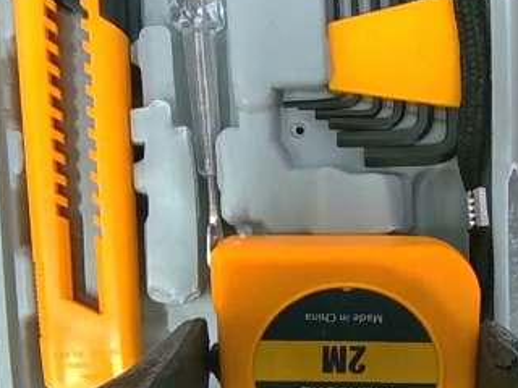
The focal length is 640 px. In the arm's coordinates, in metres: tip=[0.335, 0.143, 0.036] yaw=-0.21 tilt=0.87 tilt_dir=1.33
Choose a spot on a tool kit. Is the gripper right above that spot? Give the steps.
Tool kit: pixel (146, 104)
Going straight down, the gripper lands at: (344, 339)
Gap right in the picture ~ -0.047 m
Gap up in the picture ~ 0.056 m
Picture right, in the arm's axes = (cos(yaw), sin(yaw)) = (cos(-0.21), sin(-0.21)) = (0.978, -0.208)
Picture up, in the arm's axes = (-sin(yaw), cos(yaw)) = (0.208, 0.978)
Move = gap right * picture right + gap up * picture up = -0.047 * (0.978, -0.208) + 0.056 * (0.208, 0.978) = (-0.034, 0.065) m
New position = tip + move = (0.335, 0.143) + (-0.034, 0.065) = (0.301, 0.208) m
Length of the move = sqrt((-0.034)**2 + 0.065**2) = 0.073 m
Lined up (within 0.02 m)? 0.073 >= 0.02, so no
